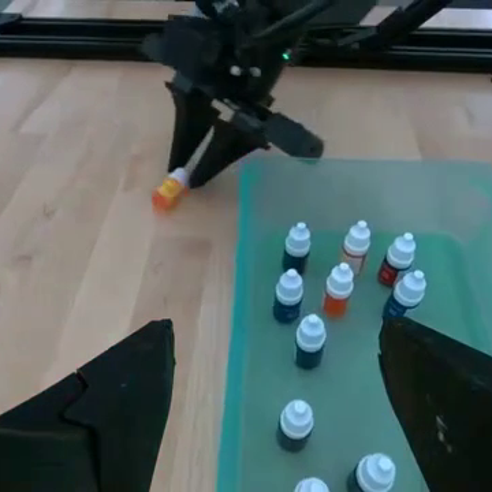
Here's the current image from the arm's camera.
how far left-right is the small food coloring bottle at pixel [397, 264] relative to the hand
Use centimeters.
10.4 centimetres right

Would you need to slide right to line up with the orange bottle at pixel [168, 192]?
No

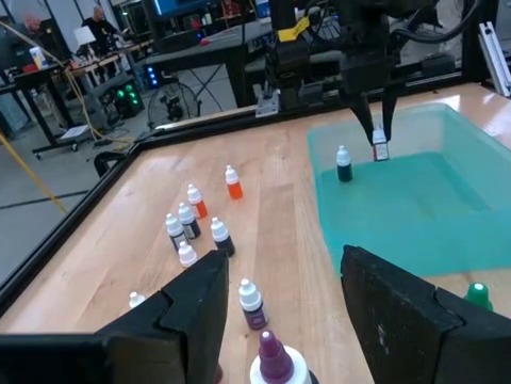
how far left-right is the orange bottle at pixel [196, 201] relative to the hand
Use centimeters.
8.6 centimetres left

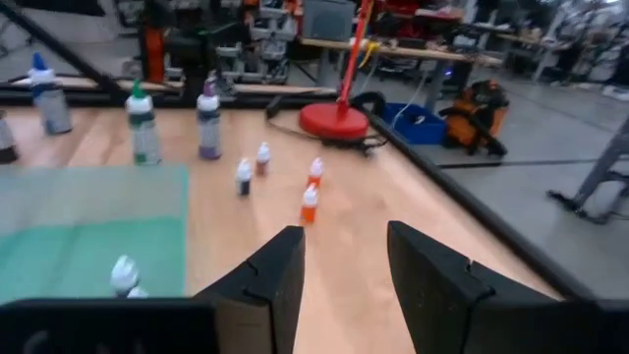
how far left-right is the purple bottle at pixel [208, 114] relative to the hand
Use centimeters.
16.8 centimetres left

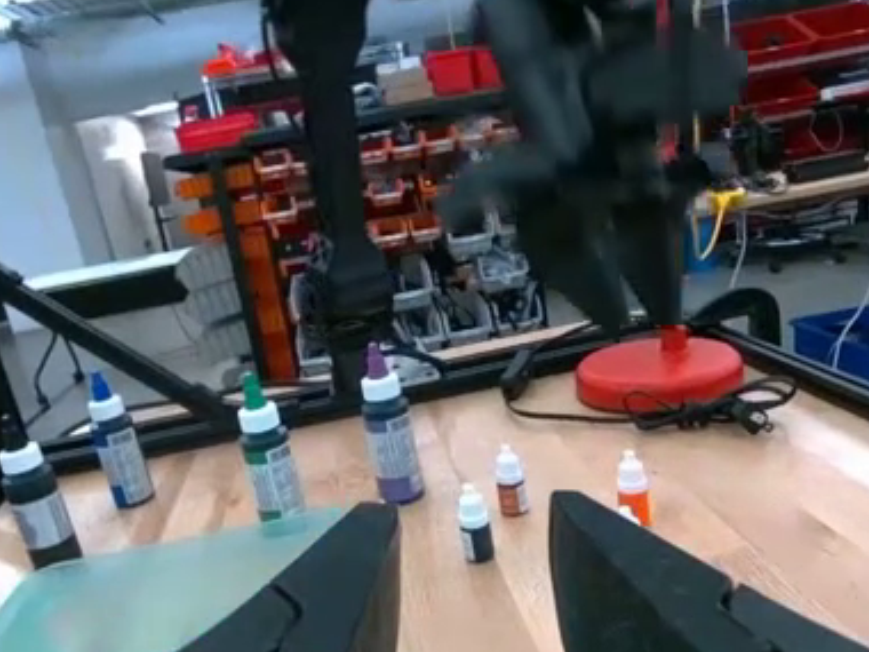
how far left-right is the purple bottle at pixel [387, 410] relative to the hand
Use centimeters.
2.4 centimetres left

